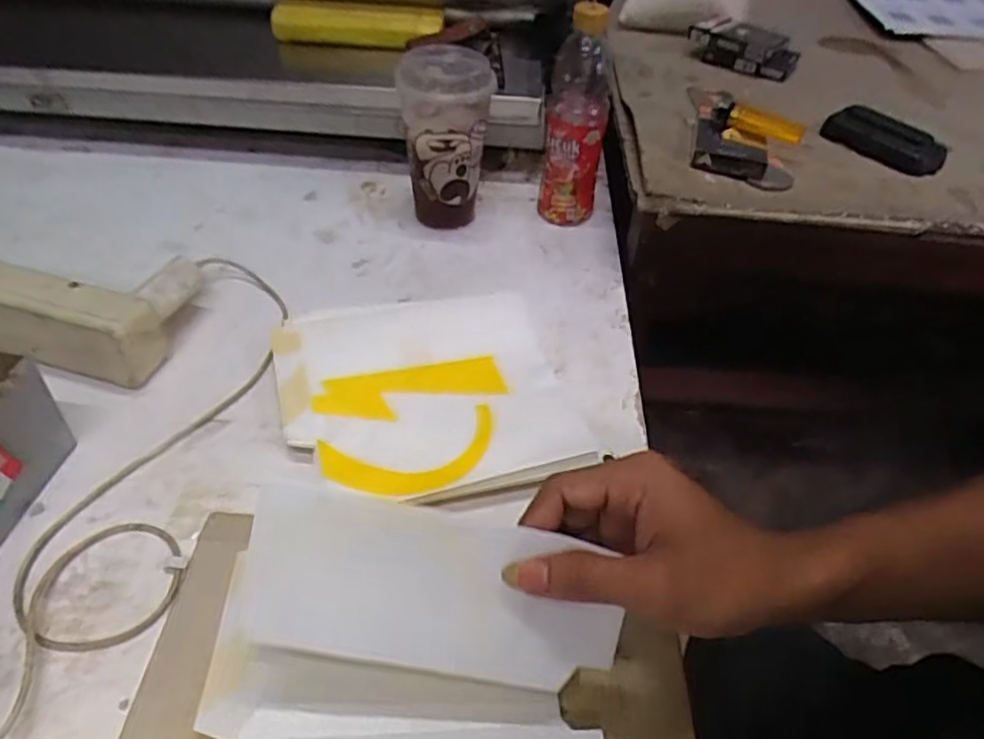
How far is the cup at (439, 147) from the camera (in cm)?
64.5
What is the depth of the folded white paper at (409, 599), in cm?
31.3
